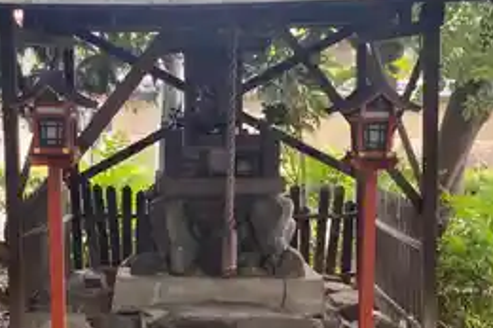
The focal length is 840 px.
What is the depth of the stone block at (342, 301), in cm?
734.4
